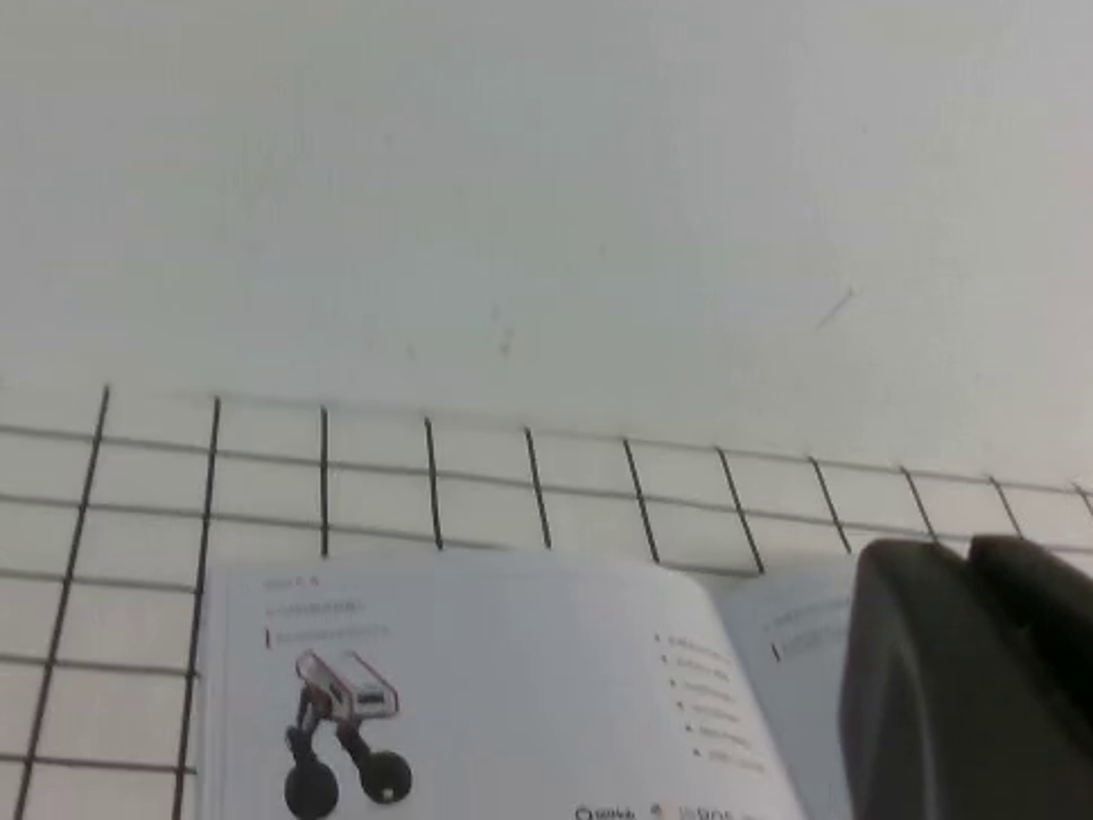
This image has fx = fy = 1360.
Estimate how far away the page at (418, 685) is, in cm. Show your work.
Real span: about 20.8 cm
Opposite edges: (204, 685), (746, 685)
Apparent span = 746 - 204 = 542 px
Depth = focal length * real span / apparent span = 1360 * 20.8 / 542 = 52.2 cm
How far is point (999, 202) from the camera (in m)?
0.60
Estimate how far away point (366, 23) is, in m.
0.52
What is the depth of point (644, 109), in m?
0.56
